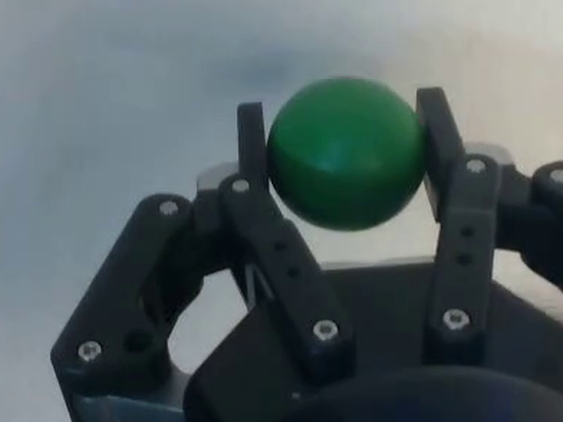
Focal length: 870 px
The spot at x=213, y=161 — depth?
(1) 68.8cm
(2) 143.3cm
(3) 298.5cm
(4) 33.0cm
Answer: 4
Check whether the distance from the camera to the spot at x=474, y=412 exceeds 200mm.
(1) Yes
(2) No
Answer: 2
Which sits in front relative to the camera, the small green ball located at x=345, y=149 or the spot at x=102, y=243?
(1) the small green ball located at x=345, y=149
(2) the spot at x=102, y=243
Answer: 1
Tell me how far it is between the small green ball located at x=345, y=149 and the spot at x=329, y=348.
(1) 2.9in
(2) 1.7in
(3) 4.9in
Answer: 1
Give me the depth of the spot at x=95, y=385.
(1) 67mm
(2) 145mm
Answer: 2
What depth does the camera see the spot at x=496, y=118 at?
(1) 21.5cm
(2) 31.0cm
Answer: 2
